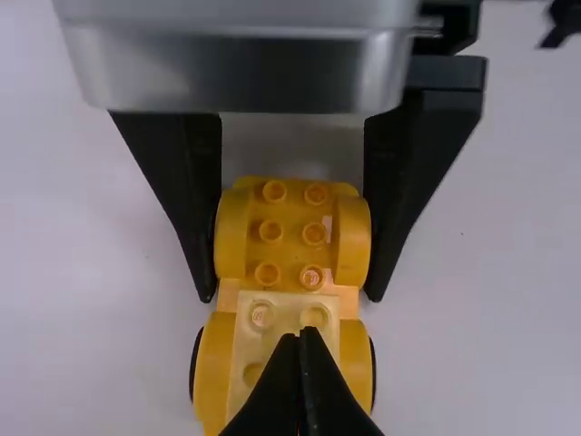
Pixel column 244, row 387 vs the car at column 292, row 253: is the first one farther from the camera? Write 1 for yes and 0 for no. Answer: 0
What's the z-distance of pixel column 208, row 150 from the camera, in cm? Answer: about 11.8 centimetres
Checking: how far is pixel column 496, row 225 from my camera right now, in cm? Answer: about 16.4 centimetres
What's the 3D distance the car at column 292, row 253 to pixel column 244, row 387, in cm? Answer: about 4.6 centimetres
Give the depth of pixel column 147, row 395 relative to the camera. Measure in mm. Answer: about 136 millimetres
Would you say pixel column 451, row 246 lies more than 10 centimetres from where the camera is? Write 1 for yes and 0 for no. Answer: 1
